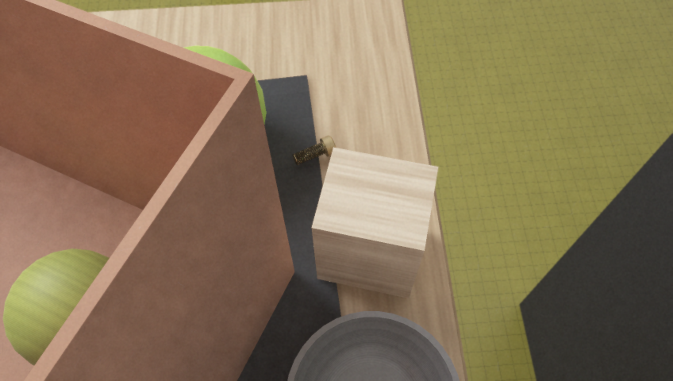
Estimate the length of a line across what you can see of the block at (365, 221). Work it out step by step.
Real size: about 5.1 cm
Edges: (316, 212), (427, 233)
Apparent size = sqrt((427 - 316)^2 + (233 - 212)^2) = 113 px
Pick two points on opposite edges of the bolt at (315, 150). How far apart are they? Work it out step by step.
Real size: about 2.6 cm
Edges: (295, 161), (333, 142)
Apparent size = sqrt((333 - 295)^2 + (161 - 142)^2) = 42 px
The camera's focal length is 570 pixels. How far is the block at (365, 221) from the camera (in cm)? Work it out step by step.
Depth = focal length * real size / apparent size = 570 * 5.1 / 113 = 25.7 cm
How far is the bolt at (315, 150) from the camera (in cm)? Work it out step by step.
Depth = focal length * real size / apparent size = 570 * 2.6 / 42 = 35.3 cm
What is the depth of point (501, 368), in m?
1.150
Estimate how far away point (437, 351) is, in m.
0.275
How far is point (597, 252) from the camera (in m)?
0.848
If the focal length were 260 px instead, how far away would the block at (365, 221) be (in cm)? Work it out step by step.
Depth = focal length * real size / apparent size = 260 * 5.1 / 113 = 11.7 cm
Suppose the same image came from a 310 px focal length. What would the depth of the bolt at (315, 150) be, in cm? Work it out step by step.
Depth = focal length * real size / apparent size = 310 * 2.6 / 42 = 19.2 cm
